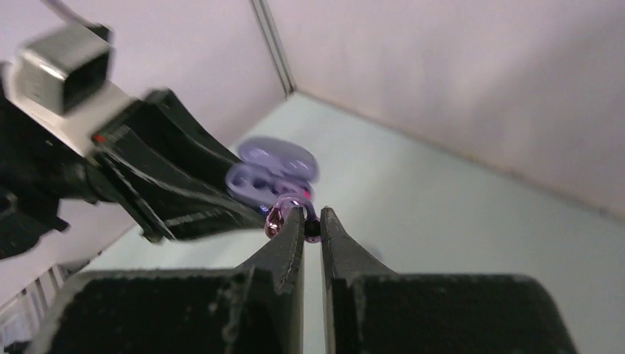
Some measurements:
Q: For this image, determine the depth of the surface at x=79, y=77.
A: 18.4 cm
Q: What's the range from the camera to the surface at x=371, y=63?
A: 65.4 cm
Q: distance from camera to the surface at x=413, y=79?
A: 60.5 cm
